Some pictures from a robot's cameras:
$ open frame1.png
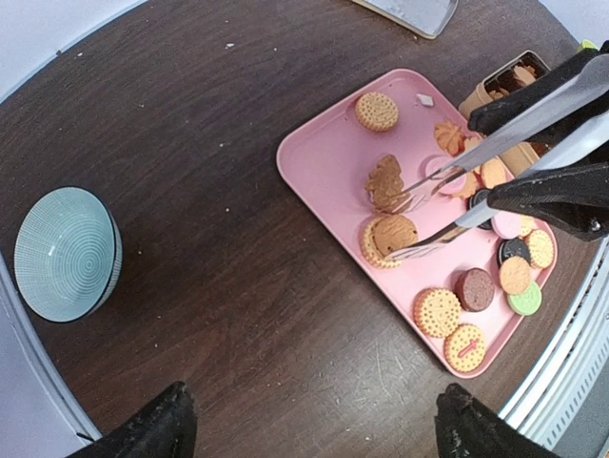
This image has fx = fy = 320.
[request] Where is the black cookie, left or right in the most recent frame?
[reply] Right.
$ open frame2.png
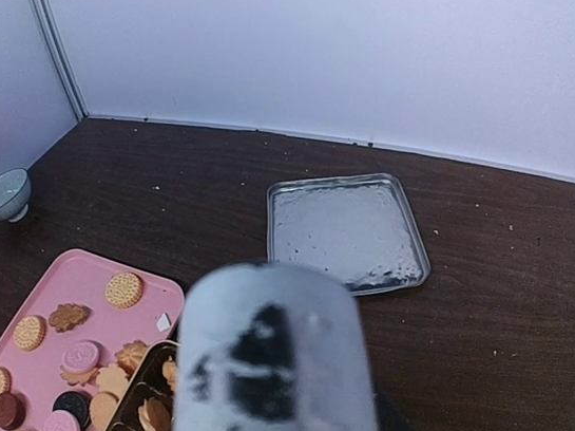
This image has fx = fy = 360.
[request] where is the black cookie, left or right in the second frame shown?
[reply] Left.
